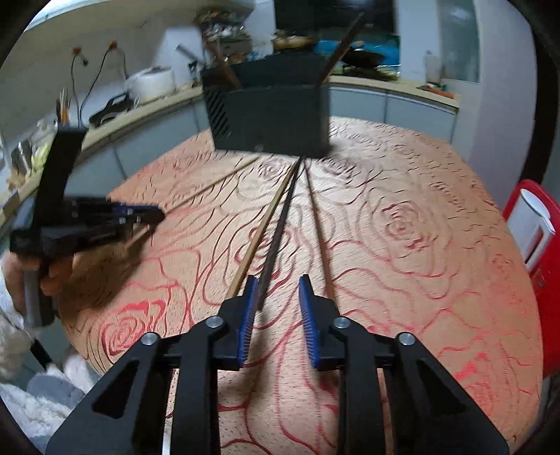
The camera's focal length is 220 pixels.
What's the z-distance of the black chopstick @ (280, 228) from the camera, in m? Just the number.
0.204
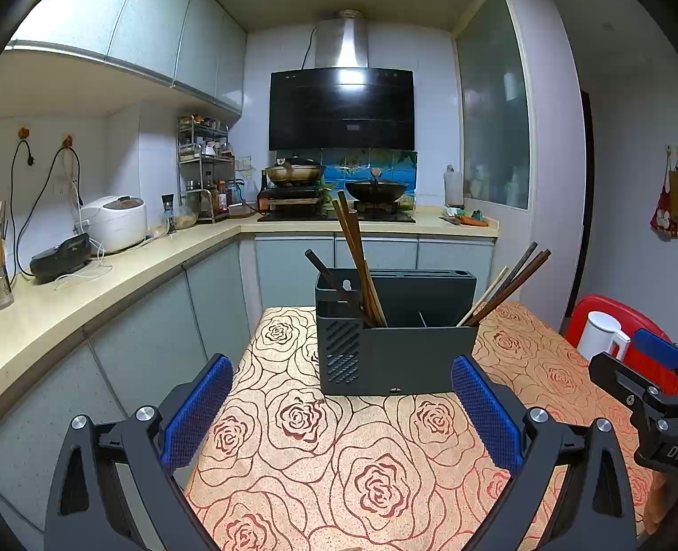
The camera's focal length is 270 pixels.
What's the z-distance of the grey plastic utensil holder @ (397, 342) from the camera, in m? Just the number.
0.323
